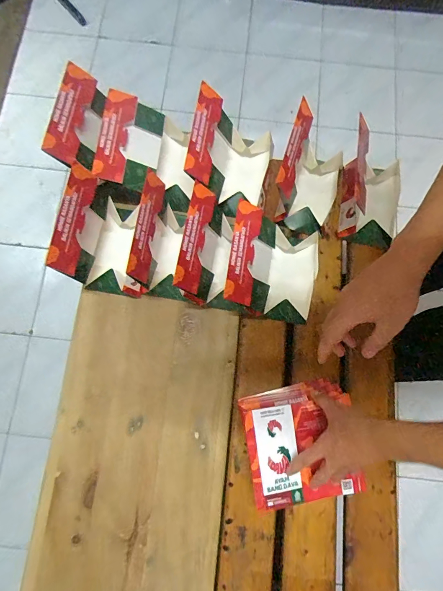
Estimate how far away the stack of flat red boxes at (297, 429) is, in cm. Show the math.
Edge pixels: (291, 385), (312, 501)
True size ≈ 20.0 cm
Apparent size = √((312 − 291)² + (501 − 385)²) = 118 px
Focal length ≈ 330 px
Distance from the camera = focal length × true size / apparent size = 330 × 20.0 / 118 = 55.9 cm
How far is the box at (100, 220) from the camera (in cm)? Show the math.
Edge pixels: (83, 167), (84, 285)
True size ≈ 20.5 cm
Apparent size = √((84 − 83)² + (285 − 167)²) = 118 px
Distance from the camera = focal length × true size / apparent size = 330 × 20.5 / 118 = 57.3 cm
